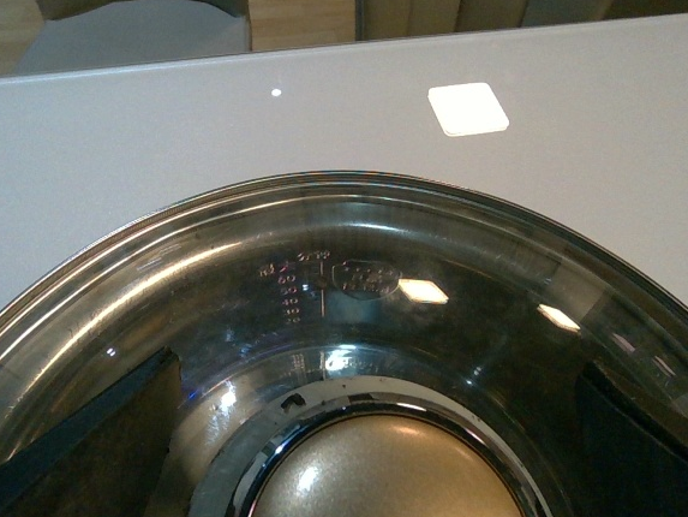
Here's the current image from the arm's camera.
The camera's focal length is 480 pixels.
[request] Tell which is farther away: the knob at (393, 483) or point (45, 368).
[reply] That would be point (45, 368).
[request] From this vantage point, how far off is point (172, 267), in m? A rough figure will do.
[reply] Approximately 0.16 meters.
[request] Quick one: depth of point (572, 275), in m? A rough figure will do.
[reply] 0.17 meters from the camera.
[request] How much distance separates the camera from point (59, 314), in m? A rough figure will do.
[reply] Somewhere near 0.15 meters.
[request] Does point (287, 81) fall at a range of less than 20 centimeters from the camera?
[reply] no
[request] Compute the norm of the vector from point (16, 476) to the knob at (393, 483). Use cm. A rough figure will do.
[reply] Roughly 5 centimeters.
